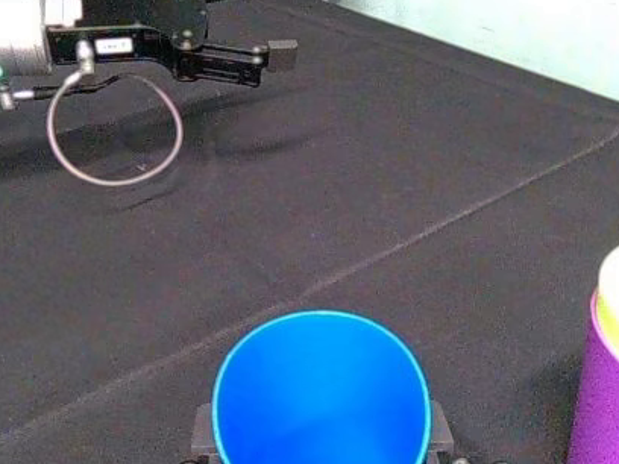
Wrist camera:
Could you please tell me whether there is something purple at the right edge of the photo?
Yes, there is a purple object at the lower right edge.
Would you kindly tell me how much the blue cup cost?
Sorry, the photo can't show its price.
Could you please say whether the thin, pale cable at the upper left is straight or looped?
The cable is curved into a loop.
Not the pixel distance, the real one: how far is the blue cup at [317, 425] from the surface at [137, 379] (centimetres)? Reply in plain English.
Approximately 11.2 centimetres.
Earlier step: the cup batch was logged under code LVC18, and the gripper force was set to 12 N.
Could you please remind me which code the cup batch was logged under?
It was LVC18.
